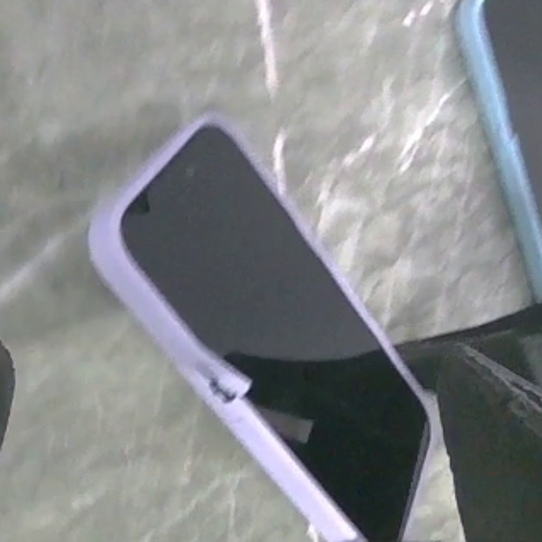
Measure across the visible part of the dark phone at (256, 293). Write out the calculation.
True size ≈ 13.9 cm
Edges: (160, 171), (413, 491)
Size in the image = √((413 - 160)² + (491 - 171)²) = 408 px
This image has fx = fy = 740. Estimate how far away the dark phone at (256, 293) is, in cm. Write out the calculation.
Depth = focal length · true size / size in the image = 740 · 13.9 / 408 = 25.2 cm
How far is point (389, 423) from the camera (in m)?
0.257
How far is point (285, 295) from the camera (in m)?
0.243
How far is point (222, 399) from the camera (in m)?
0.212
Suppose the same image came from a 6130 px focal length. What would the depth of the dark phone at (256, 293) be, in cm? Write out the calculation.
Depth = focal length · true size / size in the image = 6130 · 13.9 / 408 = 208.8 cm
